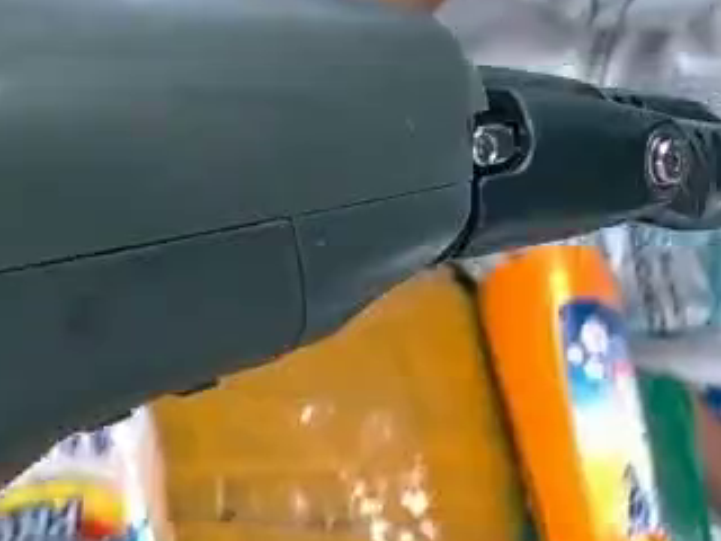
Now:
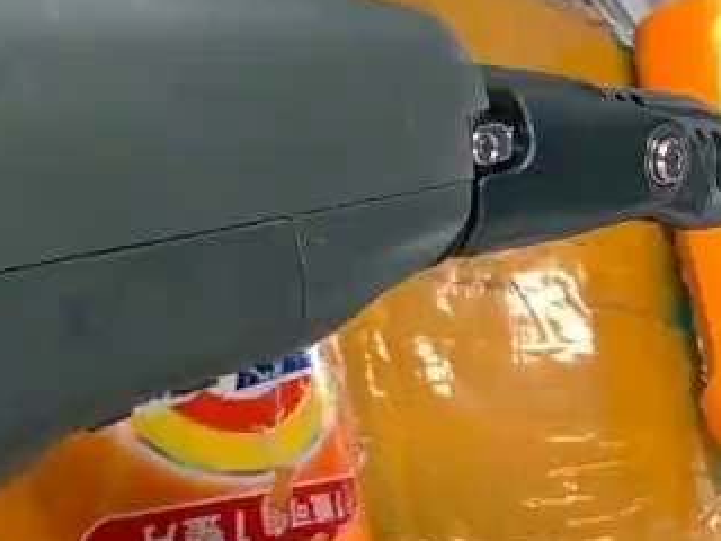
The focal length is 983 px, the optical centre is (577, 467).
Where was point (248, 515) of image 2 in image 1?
out of view
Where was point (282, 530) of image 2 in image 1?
out of view
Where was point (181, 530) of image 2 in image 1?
out of view
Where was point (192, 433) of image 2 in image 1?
out of view
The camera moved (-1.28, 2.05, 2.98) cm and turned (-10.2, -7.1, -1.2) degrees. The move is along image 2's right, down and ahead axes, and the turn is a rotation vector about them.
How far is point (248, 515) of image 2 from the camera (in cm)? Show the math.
In image 1: out of view, so can't triangulate
Depth: about 19.8 cm
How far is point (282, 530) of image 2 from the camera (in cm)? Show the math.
In image 1: out of view, so can't triangulate
Depth: about 20.4 cm
